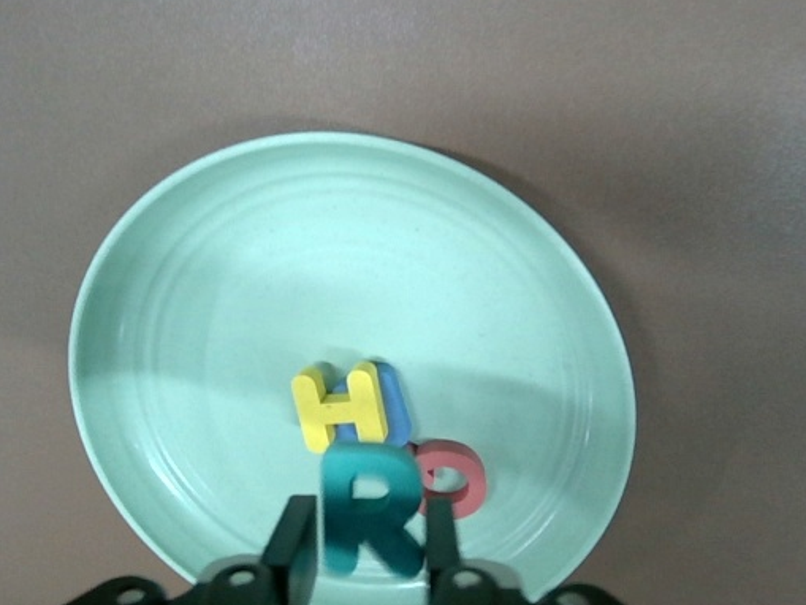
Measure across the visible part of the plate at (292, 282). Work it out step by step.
Real size ≈ 19.1 cm
Edge pixels: (68, 346), (630, 375)
Size in the image = sqrt((630 - 68)^2 + (375 - 346)^2) = 563 px
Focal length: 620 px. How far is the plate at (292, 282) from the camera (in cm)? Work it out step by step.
Distance = focal length * real size / size in the image = 620 * 19.1 / 563 = 21.0 cm
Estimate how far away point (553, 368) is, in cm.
21.3
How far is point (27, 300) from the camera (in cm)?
24.3
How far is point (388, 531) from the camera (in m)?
0.17
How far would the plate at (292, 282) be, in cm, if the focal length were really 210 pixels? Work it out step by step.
Distance = focal length * real size / size in the image = 210 * 19.1 / 563 = 7.1 cm
